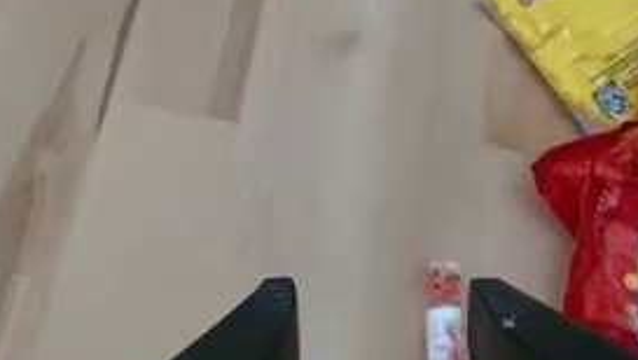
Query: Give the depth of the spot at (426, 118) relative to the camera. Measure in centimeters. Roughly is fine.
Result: 27cm
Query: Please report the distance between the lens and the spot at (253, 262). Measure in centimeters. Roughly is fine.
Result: 24cm
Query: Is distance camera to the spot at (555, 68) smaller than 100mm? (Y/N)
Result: N
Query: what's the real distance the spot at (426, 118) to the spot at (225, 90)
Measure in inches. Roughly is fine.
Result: 3in
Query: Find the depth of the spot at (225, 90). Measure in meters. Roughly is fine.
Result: 0.26m
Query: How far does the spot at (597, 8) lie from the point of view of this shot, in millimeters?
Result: 284mm
